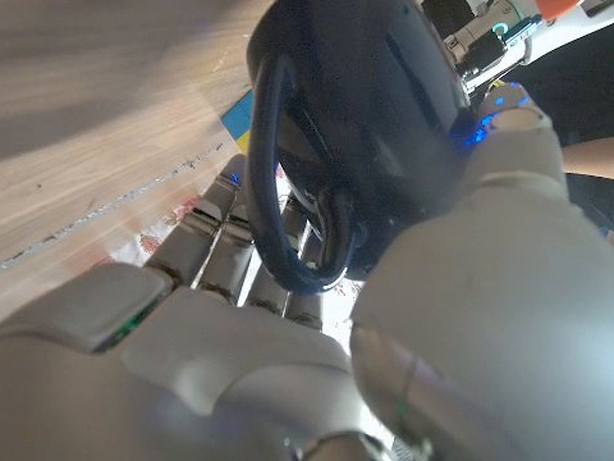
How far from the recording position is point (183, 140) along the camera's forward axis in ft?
0.802

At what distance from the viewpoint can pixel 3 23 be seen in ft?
0.220

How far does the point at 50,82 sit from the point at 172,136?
0.417 ft

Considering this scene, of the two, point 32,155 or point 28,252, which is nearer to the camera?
point 32,155

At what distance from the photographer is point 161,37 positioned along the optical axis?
0.116 metres

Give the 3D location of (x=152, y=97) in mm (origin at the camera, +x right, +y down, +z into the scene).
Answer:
(-84, -66, 149)

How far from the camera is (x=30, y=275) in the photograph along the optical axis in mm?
243

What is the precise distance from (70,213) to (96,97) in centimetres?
12.2

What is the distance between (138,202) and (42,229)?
0.132 meters

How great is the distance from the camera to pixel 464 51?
28.8 cm

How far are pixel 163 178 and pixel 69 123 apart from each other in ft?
0.623

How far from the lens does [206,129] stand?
0.268 m

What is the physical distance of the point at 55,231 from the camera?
20.1 centimetres

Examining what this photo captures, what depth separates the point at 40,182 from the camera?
0.442 feet

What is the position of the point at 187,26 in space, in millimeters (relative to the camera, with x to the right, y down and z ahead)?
(-53, -82, 122)

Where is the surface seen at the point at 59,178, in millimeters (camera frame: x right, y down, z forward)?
(-136, -26, 145)

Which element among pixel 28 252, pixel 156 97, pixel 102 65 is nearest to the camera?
pixel 102 65

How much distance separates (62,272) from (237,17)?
0.346m

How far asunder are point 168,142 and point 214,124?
0.061m

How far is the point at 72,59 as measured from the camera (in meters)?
0.091

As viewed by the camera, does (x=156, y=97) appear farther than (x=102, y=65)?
Yes

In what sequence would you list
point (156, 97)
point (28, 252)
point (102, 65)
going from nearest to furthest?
point (102, 65), point (156, 97), point (28, 252)

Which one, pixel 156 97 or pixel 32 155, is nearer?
pixel 32 155
